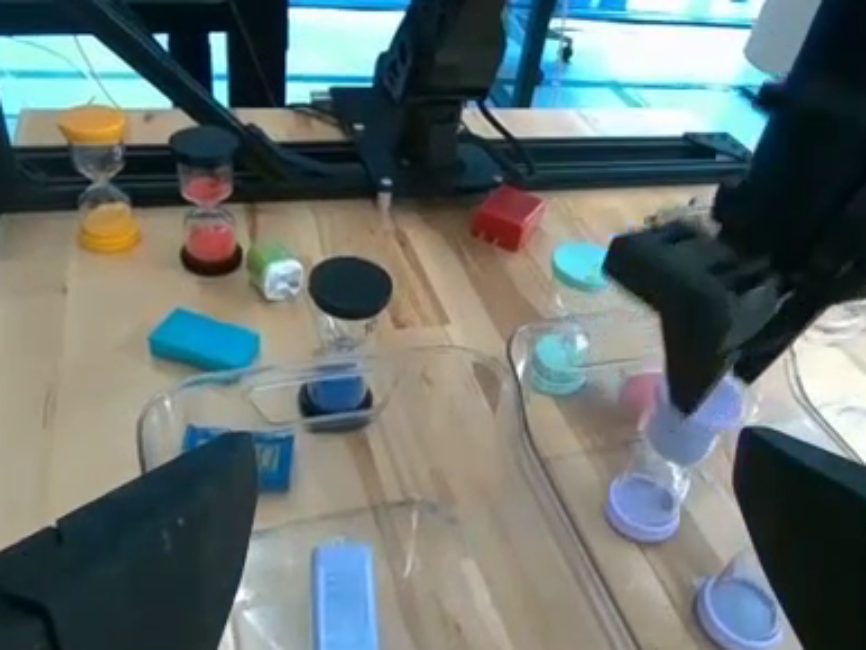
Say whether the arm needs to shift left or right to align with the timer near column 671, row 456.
Right
